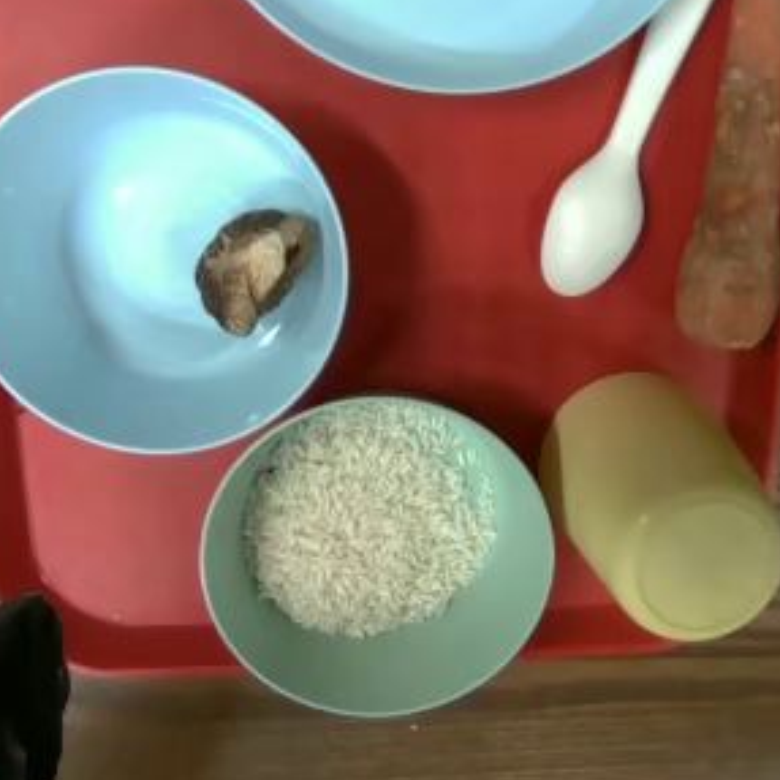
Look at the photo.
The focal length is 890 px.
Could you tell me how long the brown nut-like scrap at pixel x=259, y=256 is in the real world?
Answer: approximately 0.043 m
